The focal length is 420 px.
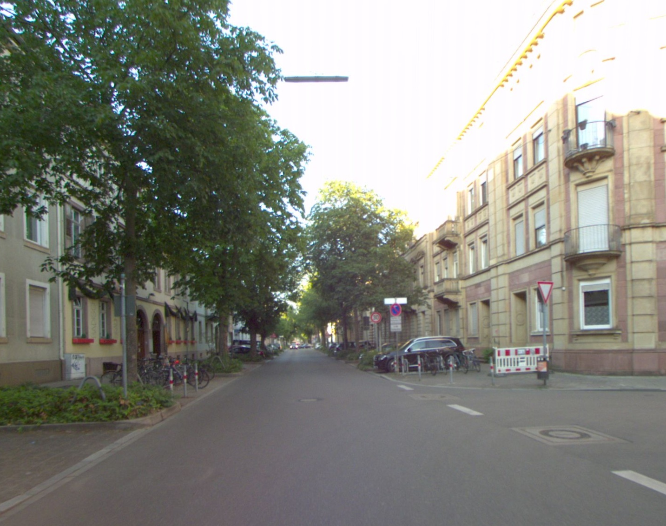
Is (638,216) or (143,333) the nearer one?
(638,216)

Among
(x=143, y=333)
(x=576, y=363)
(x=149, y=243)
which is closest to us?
(x=149, y=243)

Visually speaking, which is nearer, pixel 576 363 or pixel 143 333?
pixel 576 363

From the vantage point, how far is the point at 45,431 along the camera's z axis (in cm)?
755

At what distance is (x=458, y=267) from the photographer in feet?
86.9

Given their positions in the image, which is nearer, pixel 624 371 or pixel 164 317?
pixel 624 371

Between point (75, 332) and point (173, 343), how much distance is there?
13.6 m

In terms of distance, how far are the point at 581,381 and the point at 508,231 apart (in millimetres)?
8927

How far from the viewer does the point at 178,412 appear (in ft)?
32.4

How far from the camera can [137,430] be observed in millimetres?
7599

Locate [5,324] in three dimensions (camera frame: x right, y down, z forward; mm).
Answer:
(-10745, 2094, 14008)

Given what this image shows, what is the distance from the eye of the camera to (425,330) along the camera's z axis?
34430 millimetres

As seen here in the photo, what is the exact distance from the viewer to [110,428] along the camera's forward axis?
749 cm

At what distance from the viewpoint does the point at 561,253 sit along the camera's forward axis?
16.3 m

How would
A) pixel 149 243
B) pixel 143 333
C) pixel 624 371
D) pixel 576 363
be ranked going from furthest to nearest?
1. pixel 143 333
2. pixel 576 363
3. pixel 624 371
4. pixel 149 243

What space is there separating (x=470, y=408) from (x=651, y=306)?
8999 millimetres

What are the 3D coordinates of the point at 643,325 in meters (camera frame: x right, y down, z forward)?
(10.54, 2.15, 13.96)

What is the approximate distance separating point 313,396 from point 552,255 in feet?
36.6

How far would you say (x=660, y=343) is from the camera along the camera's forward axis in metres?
13.8

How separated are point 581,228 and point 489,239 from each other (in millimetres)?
7206

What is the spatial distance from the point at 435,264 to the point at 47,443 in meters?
28.1

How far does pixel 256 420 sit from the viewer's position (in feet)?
28.9

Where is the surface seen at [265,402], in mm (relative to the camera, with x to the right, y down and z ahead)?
(-1920, 3981, 11549)
